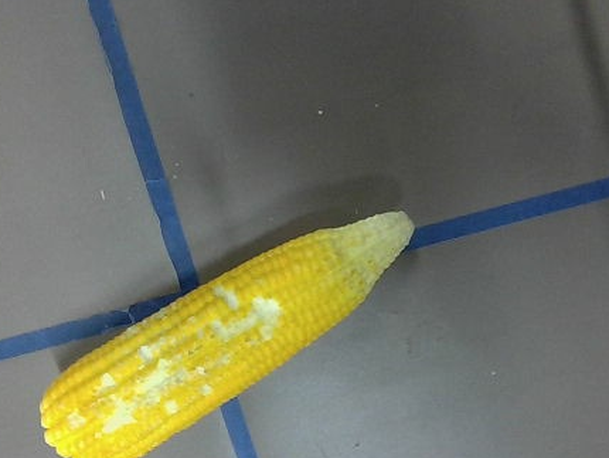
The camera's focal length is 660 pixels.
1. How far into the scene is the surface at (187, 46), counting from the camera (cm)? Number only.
29.6
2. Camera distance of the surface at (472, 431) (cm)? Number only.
33.6
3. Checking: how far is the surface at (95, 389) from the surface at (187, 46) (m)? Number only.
0.154
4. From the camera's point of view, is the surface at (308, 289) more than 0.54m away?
no
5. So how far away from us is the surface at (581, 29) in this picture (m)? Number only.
0.299
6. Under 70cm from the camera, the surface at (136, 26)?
yes
